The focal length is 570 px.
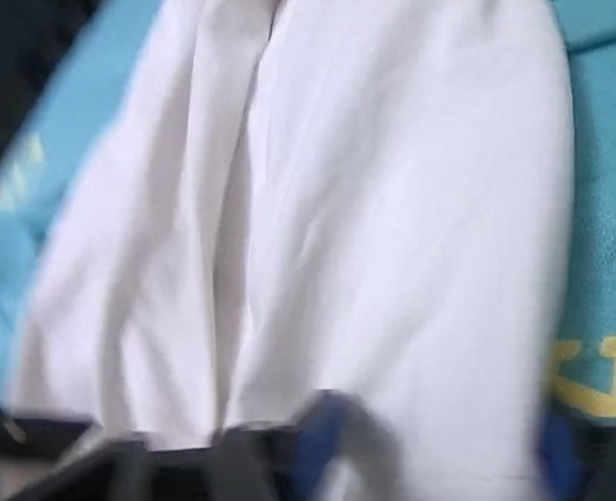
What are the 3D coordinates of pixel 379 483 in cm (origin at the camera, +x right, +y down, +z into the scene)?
(1.7, 6.2, 14.3)

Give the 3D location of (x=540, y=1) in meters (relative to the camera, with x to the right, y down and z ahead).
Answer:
(0.092, -0.107, 0.209)

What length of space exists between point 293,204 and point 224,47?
0.426ft

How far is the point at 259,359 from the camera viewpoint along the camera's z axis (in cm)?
16.9

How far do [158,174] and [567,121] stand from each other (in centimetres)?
18.0

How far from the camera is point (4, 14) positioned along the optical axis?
1.069m

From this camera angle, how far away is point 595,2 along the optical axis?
0.211 metres

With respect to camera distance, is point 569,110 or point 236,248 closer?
point 569,110

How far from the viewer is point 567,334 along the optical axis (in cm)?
16.4

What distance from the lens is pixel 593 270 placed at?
0.549 feet

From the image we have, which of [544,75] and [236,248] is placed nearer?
[544,75]

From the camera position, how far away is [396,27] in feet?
0.700

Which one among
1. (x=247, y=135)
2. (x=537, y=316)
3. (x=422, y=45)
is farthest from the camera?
(x=247, y=135)

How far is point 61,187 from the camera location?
0.358 metres

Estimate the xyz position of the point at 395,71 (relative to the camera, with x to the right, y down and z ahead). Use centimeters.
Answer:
(3.1, -6.8, 20.7)

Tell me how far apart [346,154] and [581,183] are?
82 mm

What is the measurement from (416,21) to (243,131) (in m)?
0.091

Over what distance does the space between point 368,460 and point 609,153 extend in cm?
13.4

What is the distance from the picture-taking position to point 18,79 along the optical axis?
1146 mm

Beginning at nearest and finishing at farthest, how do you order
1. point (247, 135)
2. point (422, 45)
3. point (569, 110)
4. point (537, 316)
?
point (537, 316)
point (569, 110)
point (422, 45)
point (247, 135)

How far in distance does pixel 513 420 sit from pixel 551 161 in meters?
0.078

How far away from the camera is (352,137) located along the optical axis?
18.7 cm
